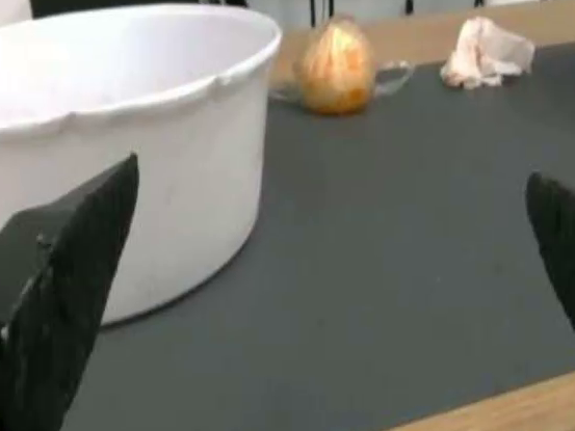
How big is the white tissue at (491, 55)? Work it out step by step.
Real span ≈ 6.8 cm
Edges: (477, 86), (504, 30)
Span in the image = sqrt((504 - 477)^2 + (86 - 30)^2) = 62 px
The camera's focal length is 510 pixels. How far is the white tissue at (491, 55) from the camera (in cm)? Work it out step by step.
Distance from the camera = focal length * real span / span in the image = 510 * 6.8 / 62 = 55.9 cm
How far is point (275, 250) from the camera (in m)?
0.304
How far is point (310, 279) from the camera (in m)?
0.280
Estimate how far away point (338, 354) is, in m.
0.236
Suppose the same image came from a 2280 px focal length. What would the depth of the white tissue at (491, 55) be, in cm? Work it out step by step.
Distance from the camera = focal length * real span / span in the image = 2280 * 6.8 / 62 = 250.1 cm
